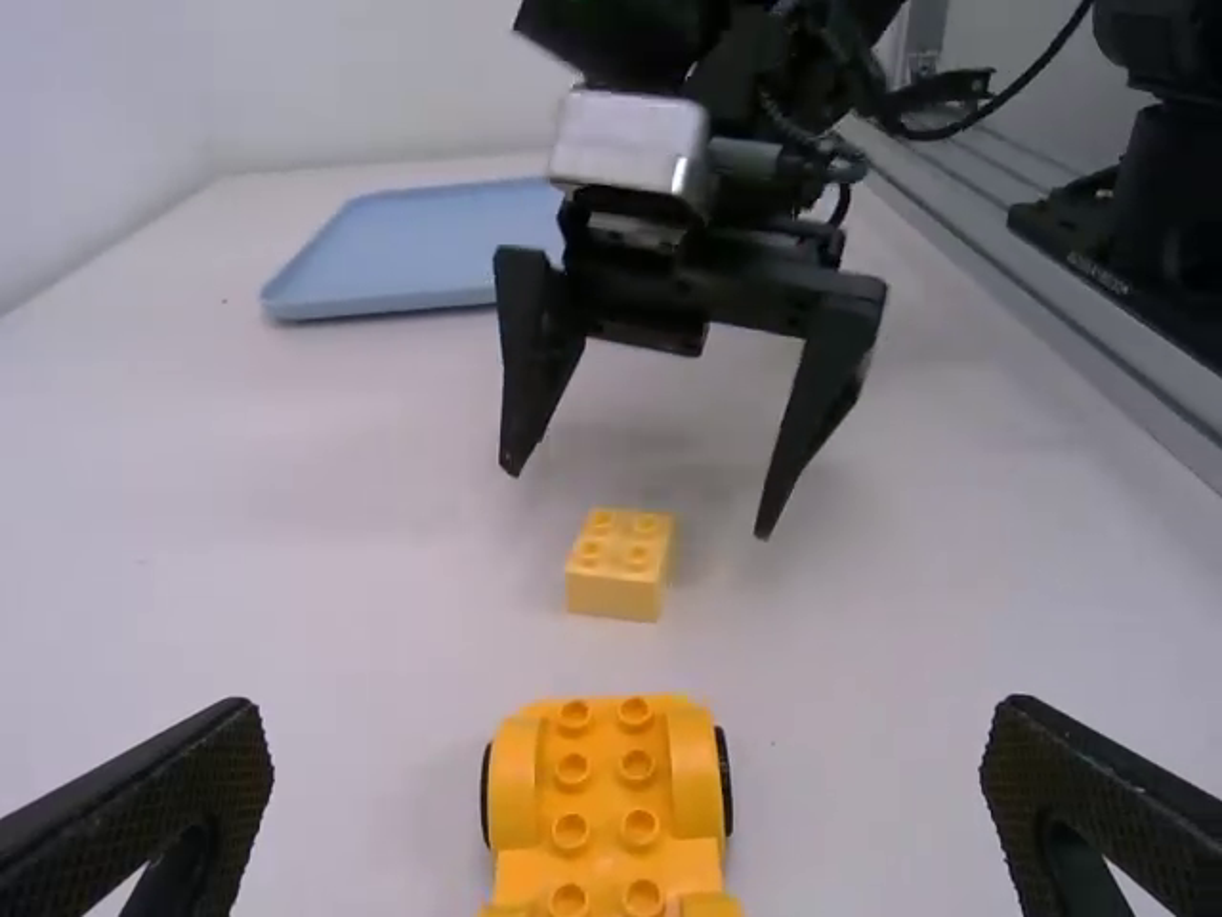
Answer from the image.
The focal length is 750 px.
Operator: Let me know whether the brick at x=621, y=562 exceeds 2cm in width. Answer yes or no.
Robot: yes
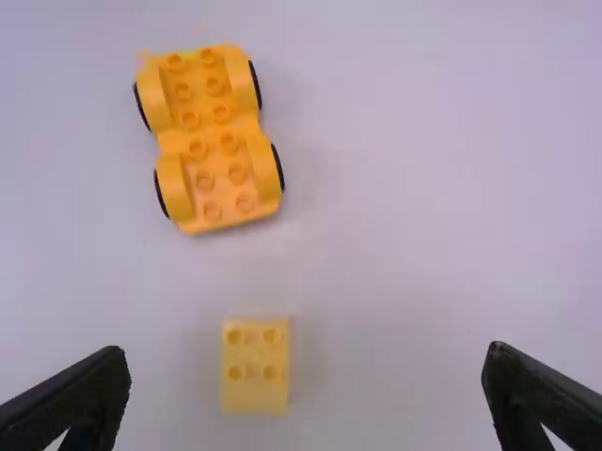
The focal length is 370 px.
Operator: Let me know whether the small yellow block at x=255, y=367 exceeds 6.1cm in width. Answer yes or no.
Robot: no
